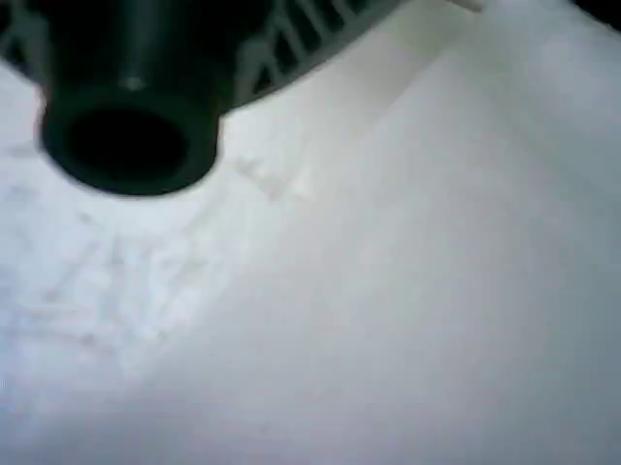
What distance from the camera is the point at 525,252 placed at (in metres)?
0.199

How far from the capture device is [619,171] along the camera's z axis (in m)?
0.177

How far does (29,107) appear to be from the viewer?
0.593 feet

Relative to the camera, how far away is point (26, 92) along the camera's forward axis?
0.177m

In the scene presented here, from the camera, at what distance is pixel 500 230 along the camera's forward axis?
7.64 inches

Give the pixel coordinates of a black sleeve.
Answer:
(131, 145)

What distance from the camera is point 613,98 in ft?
0.539
